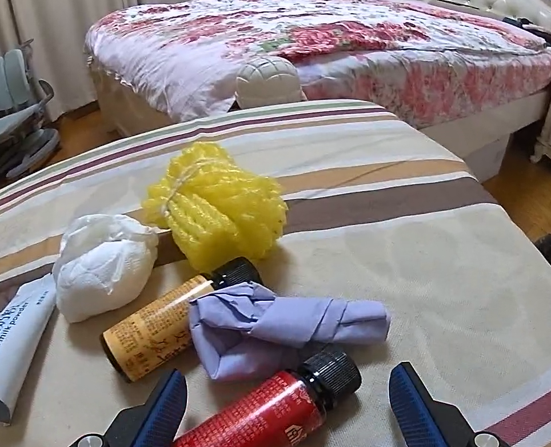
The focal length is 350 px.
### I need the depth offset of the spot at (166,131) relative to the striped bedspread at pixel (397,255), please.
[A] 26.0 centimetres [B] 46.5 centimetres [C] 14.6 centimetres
[C]

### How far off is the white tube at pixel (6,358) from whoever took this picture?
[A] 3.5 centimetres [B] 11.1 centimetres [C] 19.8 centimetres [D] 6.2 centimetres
[B]

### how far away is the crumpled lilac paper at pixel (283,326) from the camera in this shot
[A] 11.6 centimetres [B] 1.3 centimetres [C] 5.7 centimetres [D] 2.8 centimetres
[A]

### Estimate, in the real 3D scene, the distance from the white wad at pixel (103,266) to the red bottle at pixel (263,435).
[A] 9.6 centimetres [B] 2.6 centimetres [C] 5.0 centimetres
[A]

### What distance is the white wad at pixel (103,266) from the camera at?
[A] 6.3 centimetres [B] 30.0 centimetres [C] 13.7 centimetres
[C]

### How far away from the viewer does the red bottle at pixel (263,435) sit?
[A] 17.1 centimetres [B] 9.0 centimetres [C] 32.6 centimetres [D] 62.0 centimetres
[B]

